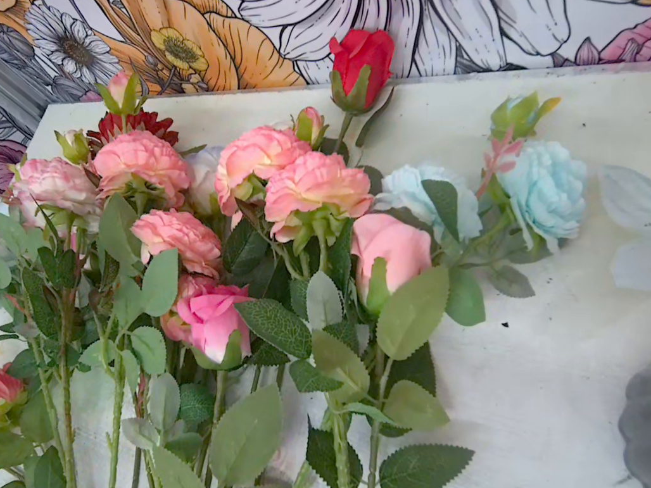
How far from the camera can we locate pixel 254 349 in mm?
312

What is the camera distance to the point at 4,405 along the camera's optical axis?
14.82 inches

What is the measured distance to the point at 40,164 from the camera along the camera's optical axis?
428mm

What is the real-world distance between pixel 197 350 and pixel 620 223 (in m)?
0.292

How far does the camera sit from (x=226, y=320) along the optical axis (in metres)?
0.286

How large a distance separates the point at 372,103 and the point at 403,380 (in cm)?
23.3

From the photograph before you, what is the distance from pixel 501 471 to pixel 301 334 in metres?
0.146

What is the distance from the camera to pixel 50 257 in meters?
0.356

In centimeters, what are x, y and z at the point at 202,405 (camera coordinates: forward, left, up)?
(30.3, 9.3, -11.4)

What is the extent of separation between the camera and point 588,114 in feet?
1.085

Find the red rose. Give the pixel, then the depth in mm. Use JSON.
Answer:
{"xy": [361, 64], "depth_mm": 377}

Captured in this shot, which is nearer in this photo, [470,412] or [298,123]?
[470,412]

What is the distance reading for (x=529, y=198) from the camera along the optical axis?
0.886 ft

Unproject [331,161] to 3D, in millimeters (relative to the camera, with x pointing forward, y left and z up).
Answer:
(286, -3, 48)

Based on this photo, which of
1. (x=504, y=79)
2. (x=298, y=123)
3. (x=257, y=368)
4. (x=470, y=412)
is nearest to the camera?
(x=470, y=412)

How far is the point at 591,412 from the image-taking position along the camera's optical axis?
25.2cm

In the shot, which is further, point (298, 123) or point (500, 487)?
point (298, 123)

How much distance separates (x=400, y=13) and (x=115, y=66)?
372mm
